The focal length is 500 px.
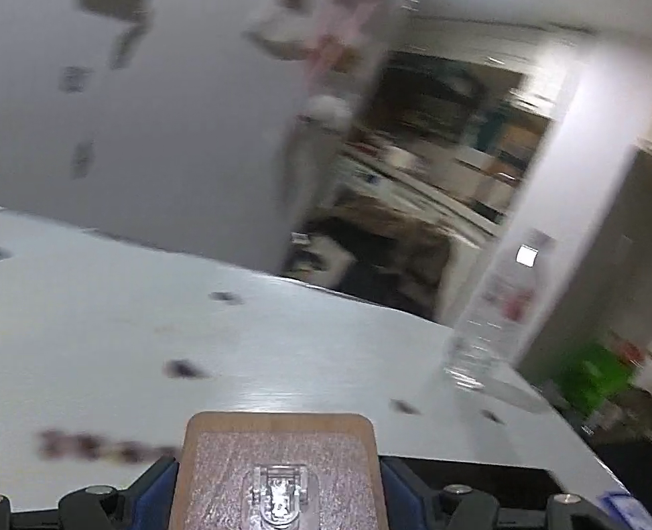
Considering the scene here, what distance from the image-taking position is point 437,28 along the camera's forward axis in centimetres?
287.2

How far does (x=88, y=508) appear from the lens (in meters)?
0.08

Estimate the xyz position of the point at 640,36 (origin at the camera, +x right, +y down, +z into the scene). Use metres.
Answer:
(1.289, -0.992, 1.596)

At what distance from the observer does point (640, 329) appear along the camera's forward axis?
184.9 cm

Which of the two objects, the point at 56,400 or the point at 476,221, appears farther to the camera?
the point at 476,221

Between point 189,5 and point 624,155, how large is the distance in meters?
1.54

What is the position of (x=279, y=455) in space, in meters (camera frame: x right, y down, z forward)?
(-0.012, 0.048, 0.120)

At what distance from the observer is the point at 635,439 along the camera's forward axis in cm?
139.3

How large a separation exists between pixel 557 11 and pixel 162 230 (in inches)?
76.37

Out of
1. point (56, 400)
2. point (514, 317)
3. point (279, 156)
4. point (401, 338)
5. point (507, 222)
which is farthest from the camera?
point (507, 222)

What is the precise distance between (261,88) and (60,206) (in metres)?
0.53

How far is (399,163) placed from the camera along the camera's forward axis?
2.88 meters

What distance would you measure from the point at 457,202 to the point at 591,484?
6.338 ft

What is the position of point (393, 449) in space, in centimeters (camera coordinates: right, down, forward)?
(6.0, 15.6, 40.4)

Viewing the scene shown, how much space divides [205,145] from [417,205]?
5.402 feet

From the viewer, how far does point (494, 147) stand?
2.80m

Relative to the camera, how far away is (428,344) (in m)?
0.70

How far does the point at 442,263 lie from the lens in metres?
1.38

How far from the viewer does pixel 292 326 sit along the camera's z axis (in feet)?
1.78

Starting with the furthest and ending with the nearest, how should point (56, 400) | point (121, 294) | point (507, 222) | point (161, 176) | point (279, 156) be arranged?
point (507, 222)
point (279, 156)
point (161, 176)
point (121, 294)
point (56, 400)

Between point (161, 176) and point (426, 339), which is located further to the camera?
point (161, 176)

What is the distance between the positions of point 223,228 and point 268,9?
0.55 meters

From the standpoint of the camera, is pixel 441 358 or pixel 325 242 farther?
pixel 325 242
